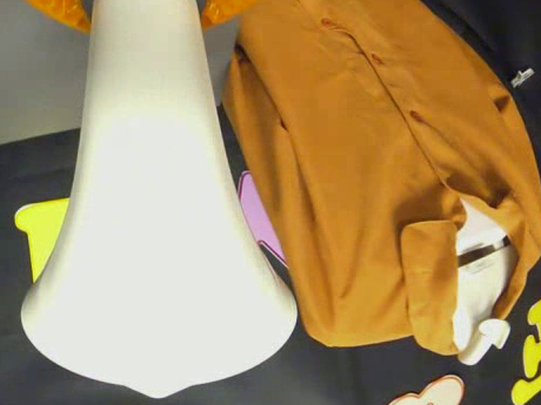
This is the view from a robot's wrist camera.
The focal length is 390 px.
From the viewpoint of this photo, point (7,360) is 57.5 cm away.
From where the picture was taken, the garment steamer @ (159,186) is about 10.3 cm away.
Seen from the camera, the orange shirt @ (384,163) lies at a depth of 39.4 cm.
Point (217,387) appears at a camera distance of 65.8 cm.
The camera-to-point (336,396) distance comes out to 69.1 cm.
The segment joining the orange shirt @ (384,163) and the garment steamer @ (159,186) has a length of 33.1 cm.
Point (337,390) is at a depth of 69.5 cm.
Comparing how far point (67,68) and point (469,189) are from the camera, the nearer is point (67,68).
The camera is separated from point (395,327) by 36.6 cm.
